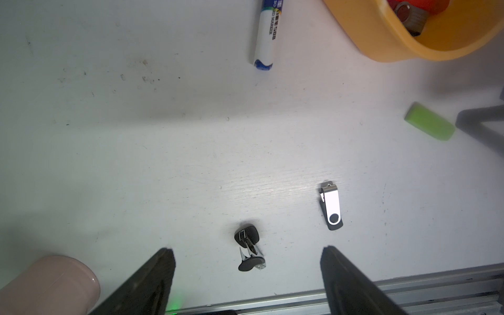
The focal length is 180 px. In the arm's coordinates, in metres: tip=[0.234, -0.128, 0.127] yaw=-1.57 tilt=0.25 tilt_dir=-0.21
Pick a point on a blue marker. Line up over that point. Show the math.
Blue marker: pixel (263, 41)
Going straight down, the gripper lands at: (245, 177)
Gap right in the image ~ 0.019 m
Gap up in the image ~ 0.132 m
Image right, in the arm's axes = (cos(yaw), sin(yaw)) = (cos(-1.57), sin(-1.57)) = (0.001, -1.000)
Image up, in the arm's axes = (-sin(yaw), cos(yaw)) = (1.000, 0.001)
Move = gap right * image right + gap up * image up = 0.019 * (0.001, -1.000) + 0.132 * (1.000, 0.001) = (0.132, -0.019) m
Target = tip + move = (0.234, -0.128) + (0.132, -0.019) = (0.366, -0.147) m
Distance to move = sqrt(0.132**2 + (-0.019)**2) = 0.133 m
Lined up before the move (within 0.02 m)? 0.133 >= 0.02, so no
